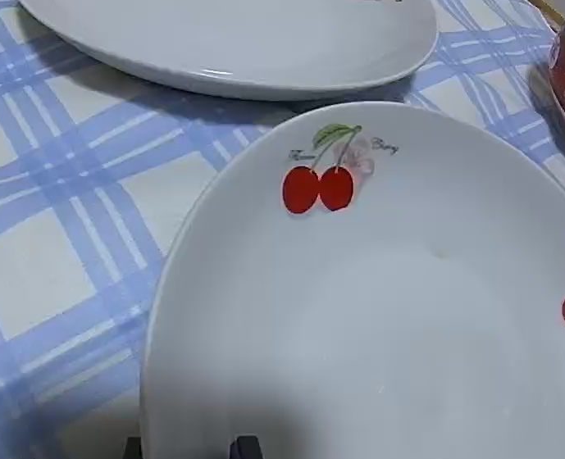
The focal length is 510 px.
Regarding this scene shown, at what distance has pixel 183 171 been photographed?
154 millimetres

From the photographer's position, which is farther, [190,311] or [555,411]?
[555,411]

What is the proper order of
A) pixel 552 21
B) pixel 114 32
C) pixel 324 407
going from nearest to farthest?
pixel 324 407, pixel 114 32, pixel 552 21

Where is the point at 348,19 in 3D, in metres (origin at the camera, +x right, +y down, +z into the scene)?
(0.036, -0.106, 0.238)

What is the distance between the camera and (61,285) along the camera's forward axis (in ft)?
0.419

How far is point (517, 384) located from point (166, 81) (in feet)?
0.525

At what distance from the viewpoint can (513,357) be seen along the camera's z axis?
170mm

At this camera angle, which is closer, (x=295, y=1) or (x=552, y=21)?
(x=295, y=1)

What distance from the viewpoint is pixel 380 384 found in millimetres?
149

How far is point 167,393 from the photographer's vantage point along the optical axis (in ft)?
0.345

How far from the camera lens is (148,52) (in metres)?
0.186

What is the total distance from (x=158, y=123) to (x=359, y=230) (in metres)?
0.074

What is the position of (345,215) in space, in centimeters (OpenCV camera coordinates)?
(2.1, -0.5, 16.6)

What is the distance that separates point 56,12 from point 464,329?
191 mm

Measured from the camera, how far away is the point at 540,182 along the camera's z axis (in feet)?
0.576

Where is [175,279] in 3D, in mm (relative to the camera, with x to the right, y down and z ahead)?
(-25, 12, 115)

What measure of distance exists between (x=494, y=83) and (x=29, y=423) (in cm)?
26.6

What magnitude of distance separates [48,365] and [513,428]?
6.08 inches

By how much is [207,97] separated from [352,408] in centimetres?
11.2

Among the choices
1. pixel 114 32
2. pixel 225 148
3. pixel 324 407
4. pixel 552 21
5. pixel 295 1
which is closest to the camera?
pixel 324 407

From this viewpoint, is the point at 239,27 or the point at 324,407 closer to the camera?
the point at 324,407

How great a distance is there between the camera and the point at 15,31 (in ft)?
0.577

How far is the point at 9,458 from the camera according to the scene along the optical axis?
105 mm
